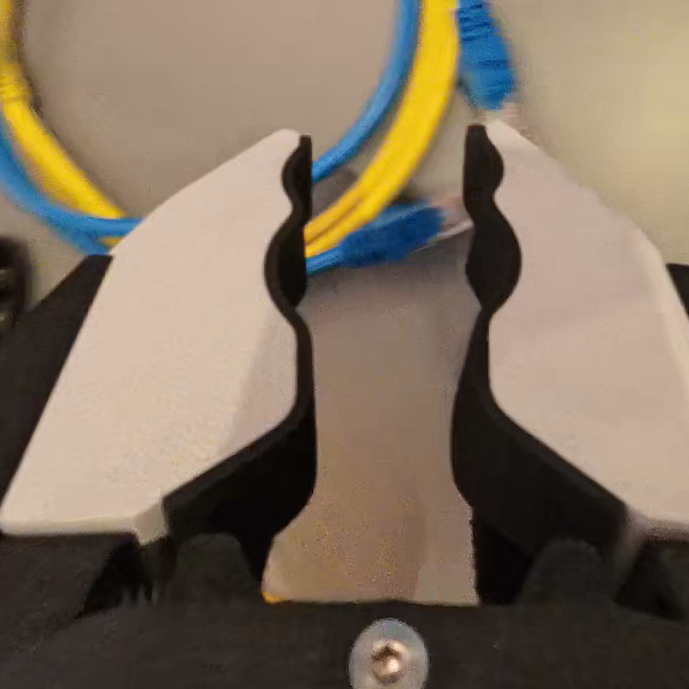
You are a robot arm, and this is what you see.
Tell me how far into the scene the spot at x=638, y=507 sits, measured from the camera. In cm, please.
7 cm.
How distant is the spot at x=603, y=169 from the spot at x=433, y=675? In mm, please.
157 mm.
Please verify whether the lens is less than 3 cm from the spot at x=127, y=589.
No.
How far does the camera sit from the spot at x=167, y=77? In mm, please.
215 mm.
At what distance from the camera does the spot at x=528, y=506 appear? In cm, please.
7 cm.
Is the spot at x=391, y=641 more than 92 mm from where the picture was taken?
No.
